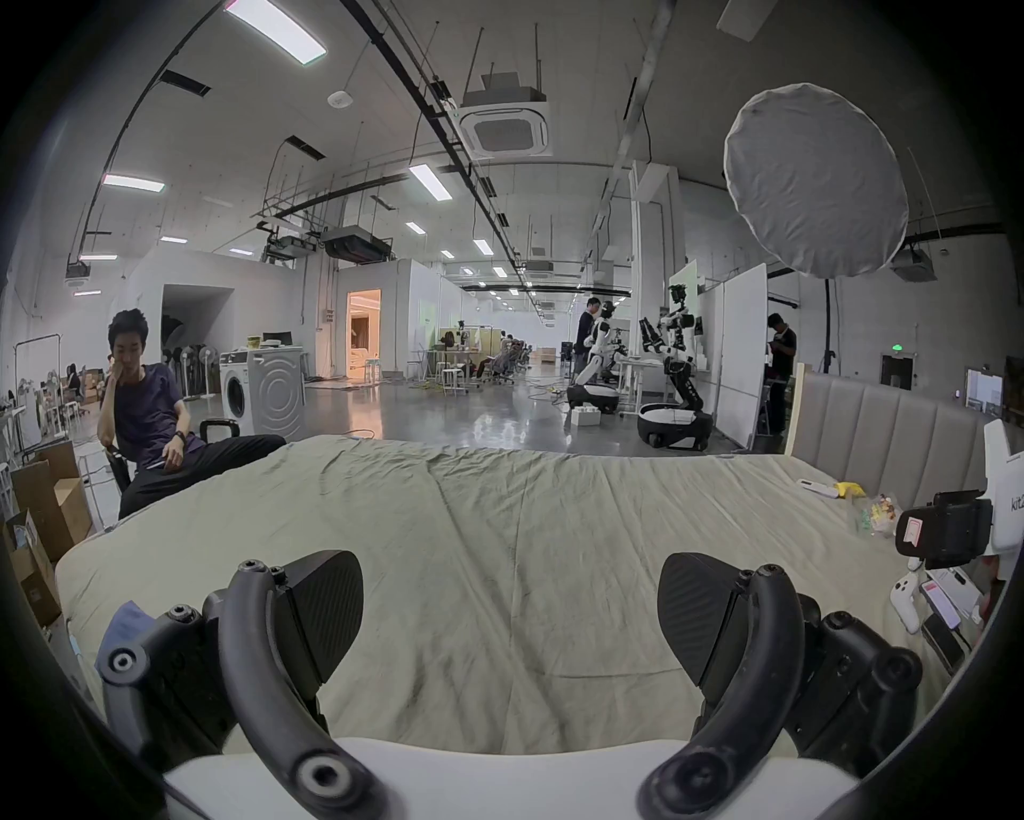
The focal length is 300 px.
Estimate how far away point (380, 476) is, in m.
0.749
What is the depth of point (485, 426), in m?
3.417
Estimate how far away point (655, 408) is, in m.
2.696
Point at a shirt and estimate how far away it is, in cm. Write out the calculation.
Location: (588, 317)
Opposite edges: (579, 354), (588, 311)
Apparent span = sqrt((588 - 579)**2 + (354 - 311)**2) = 44 px
Actual span ~ 66.5 cm
Depth = focal length * actual span / apparent span = 300 * 66.5 / 44 = 453.4 cm
